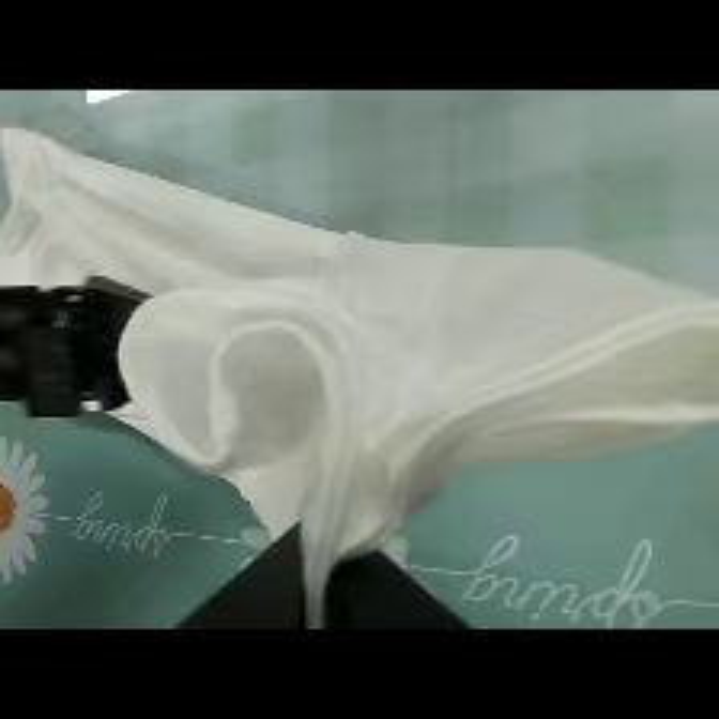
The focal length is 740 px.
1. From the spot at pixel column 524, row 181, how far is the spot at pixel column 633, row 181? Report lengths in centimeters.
5.4 cm
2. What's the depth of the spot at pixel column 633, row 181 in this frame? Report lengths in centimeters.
36.1 cm
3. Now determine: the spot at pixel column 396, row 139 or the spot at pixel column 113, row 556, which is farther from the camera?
The spot at pixel column 113, row 556
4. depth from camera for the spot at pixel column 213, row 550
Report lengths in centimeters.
48.7 cm
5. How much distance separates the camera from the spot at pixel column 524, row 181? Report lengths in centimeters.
39.1 cm
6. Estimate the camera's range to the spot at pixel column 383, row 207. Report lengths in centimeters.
43.6 cm
